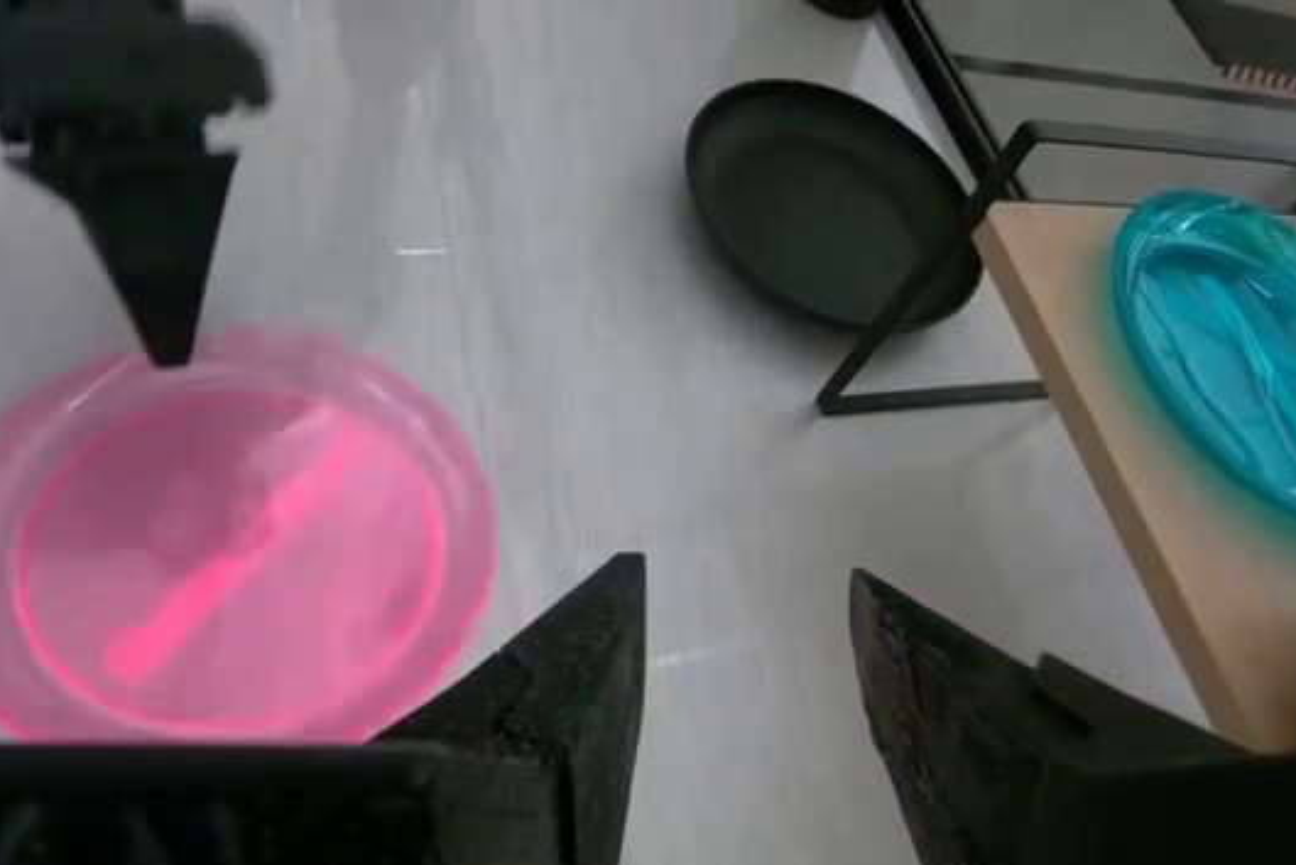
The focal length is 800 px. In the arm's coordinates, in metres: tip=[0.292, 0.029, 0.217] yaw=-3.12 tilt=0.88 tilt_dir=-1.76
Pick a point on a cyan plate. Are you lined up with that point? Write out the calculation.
Cyan plate: at (1270, 356)
Spot straight below the gripper: (546, 770)
Gap right in the image ≈ 0.250 m
Gap up in the image ≈ 0.139 m
Image right, in the arm's axes = (cos(yaw), sin(yaw)) = (cos(-3.12), sin(-3.12)) = (-1.000, -0.022)
Image up, in the arm's axes = (-sin(yaw), cos(yaw)) = (0.022, -1.000)
Move = gap right × image right + gap up × image up = 0.250 × (-1.000, -0.022) + 0.139 × (0.022, -1.000) = (-0.247, -0.145) m
New position = tip + move = (0.292, 0.029) + (-0.247, -0.145) = (0.045, -0.116) m
Distance to move = √((-0.247)² + (-0.145)²) = 0.286 m
Lined up (within 0.02 m)? 0.286 ≥ 0.02, so no
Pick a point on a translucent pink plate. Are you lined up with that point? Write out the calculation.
Translucent pink plate: at (216, 530)
Spot straight below the gripper: (546, 770)
Gap right in the image ≈ -0.134 m
Gap up in the image ≈ 0.081 m
Image right, in the arm's axes = (cos(yaw), sin(yaw)) = (cos(-3.12), sin(-3.12)) = (-1.000, -0.022)
Image up, in the arm's axes = (-sin(yaw), cos(yaw)) = (0.022, -1.000)
Move = gap right × image right + gap up × image up = -0.134 × (-1.000, -0.022) + 0.081 × (0.022, -1.000) = (0.136, -0.078) m
New position = tip + move = (0.292, 0.029) + (0.136, -0.078) = (0.428, -0.049) m
Distance to move = √(0.136² + (-0.078)²) = 0.157 m
Lined up (within 0.02 m)? 0.157 ≥ 0.02, so no
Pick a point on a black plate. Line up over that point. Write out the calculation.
Black plate: at (826, 199)
Spot straight below the gripper: (546, 770)
Gap right in the image ≈ 0.151 m
Gap up in the image ≈ 0.337 m
Image right, in the arm's axes = (cos(yaw), sin(yaw)) = (cos(-3.12), sin(-3.12)) = (-1.000, -0.022)
Image up, in the arm's axes = (-sin(yaw), cos(yaw)) = (0.022, -1.000)
Move = gap right × image right + gap up × image up = 0.151 × (-1.000, -0.022) + 0.337 × (0.022, -1.000) = (-0.144, -0.340) m
New position = tip + move = (0.292, 0.029) + (-0.144, -0.340) = (0.148, -0.311) m
Distance to move = √((-0.144)² + (-0.340)²) = 0.369 m
Lined up before the move (within 0.02 m)? 0.369 ≥ 0.02, so no
